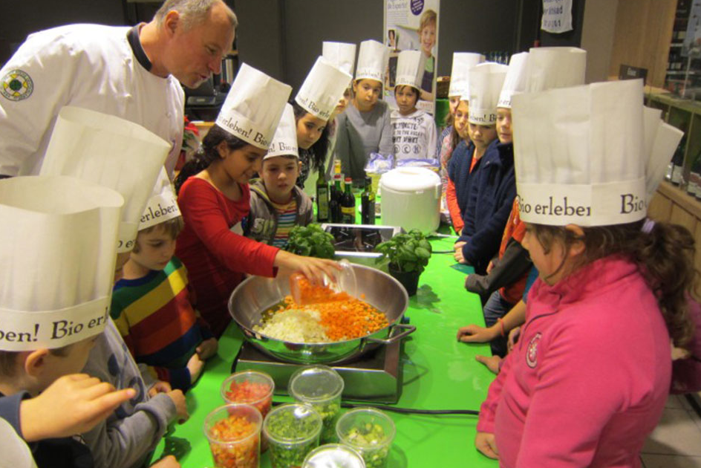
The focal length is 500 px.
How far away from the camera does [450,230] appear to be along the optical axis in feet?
7.86

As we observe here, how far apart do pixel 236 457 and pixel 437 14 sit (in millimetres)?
3589

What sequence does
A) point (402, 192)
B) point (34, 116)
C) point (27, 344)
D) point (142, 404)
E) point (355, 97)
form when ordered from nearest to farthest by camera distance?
1. point (27, 344)
2. point (142, 404)
3. point (34, 116)
4. point (402, 192)
5. point (355, 97)

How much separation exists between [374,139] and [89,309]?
2.69 meters

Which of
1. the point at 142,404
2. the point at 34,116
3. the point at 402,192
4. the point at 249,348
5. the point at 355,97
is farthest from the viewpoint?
the point at 355,97

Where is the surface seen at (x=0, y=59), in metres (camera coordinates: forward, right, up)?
(6.14, -4.39, 2.18)

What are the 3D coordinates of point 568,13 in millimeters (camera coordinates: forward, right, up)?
(4117, 1789, 1809)

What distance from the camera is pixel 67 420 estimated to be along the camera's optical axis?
0.61m

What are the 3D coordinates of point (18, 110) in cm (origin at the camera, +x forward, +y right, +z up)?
(137, -93, 35)

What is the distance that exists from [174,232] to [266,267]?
28 cm

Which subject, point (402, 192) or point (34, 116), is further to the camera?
point (402, 192)

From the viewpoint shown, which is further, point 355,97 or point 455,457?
point 355,97

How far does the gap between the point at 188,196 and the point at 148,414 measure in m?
0.76

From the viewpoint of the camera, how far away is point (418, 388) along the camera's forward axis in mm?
1218

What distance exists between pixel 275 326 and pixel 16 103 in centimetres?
96

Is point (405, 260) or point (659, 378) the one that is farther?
point (405, 260)

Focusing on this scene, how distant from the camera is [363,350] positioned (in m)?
1.12

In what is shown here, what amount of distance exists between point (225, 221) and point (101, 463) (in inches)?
32.5

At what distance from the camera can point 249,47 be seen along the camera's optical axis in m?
5.42

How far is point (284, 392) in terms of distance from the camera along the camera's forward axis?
1.18 m

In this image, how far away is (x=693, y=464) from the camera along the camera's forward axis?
2.06m

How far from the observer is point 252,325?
4.43 ft

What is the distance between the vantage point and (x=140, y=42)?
1.60 metres
